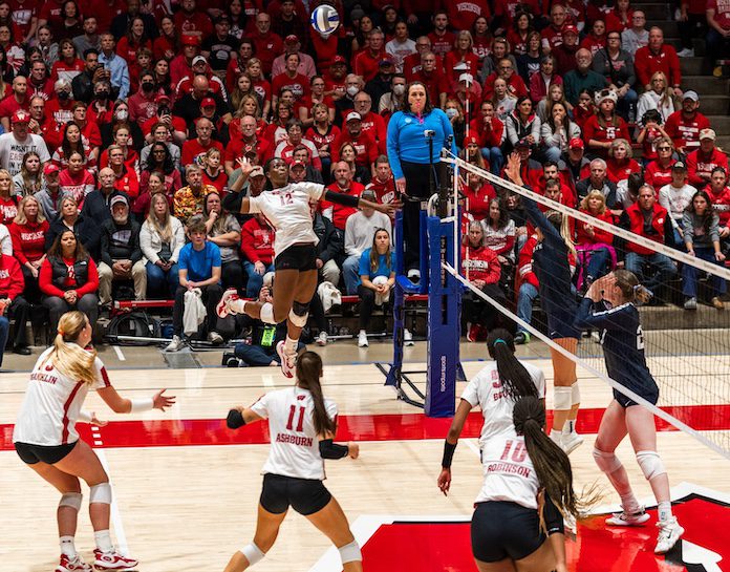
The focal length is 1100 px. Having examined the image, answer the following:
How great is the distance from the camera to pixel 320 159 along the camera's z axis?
52.6 ft

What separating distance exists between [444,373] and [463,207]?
182cm

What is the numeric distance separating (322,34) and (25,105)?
15.2 ft

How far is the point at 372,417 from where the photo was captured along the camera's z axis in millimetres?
11055

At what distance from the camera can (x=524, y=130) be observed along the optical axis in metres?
16.6

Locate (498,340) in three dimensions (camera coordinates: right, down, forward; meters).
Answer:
(0.86, 0.35, 7.12)

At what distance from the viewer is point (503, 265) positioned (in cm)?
1488

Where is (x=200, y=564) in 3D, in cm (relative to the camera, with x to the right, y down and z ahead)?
(-109, 184, 730)

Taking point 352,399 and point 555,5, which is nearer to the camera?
point 352,399

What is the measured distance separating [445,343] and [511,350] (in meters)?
3.75

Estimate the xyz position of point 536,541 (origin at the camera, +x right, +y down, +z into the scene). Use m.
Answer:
(0.88, 1.30, 5.64)

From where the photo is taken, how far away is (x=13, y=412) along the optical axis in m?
11.1

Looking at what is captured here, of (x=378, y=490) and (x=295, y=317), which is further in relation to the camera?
(x=295, y=317)

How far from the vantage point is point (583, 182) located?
629 inches

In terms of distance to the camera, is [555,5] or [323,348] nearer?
[323,348]

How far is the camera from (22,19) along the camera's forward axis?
17656 millimetres

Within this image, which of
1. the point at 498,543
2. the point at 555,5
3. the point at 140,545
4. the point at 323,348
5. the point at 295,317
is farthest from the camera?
the point at 555,5

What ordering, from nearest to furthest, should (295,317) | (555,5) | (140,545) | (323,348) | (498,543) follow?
(498,543)
(140,545)
(295,317)
(323,348)
(555,5)

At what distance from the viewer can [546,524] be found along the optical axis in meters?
5.67

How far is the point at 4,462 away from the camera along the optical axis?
959 centimetres

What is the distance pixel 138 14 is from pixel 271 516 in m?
13.2

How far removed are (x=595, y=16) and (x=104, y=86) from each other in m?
8.79

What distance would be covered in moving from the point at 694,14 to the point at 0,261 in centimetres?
1318
